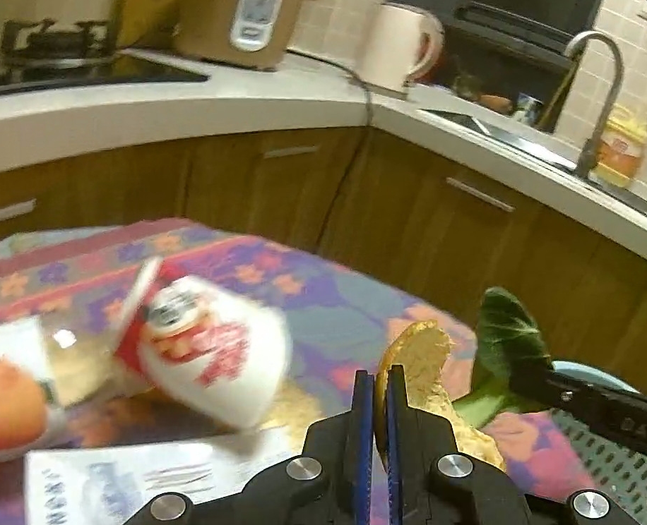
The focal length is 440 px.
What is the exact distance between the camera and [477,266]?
2.745 feet

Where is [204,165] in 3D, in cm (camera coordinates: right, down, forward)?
(-16.3, -13.0, 56.4)

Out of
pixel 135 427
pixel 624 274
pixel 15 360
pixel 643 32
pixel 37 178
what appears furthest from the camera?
pixel 643 32

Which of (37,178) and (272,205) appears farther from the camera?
(272,205)

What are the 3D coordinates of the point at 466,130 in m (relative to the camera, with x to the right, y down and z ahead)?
(0.289, -0.275, 0.833)

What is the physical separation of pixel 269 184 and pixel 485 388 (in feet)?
1.812

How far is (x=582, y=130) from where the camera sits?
3.594ft

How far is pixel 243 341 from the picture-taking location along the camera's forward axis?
18.8 centimetres

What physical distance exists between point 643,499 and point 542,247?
1.642 ft

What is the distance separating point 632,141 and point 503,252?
62.4cm

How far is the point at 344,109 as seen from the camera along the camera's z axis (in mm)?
752

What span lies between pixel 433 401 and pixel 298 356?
7.15 inches

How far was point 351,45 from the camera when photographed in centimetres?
130.4

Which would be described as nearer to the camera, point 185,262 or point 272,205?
point 185,262

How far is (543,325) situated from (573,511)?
2.755 ft

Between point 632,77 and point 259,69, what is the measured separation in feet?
3.449

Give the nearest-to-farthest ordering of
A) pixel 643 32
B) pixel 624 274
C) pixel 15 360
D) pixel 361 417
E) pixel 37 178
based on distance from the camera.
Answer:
pixel 361 417 → pixel 15 360 → pixel 37 178 → pixel 624 274 → pixel 643 32

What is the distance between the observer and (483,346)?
9.03 inches

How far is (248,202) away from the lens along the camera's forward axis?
68.9cm

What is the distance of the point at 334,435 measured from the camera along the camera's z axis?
8.9 cm

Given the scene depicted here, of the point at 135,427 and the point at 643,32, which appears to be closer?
the point at 135,427

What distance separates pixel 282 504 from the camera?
0.066m

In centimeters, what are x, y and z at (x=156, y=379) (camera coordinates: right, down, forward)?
(-7.4, 4.9, 17.4)
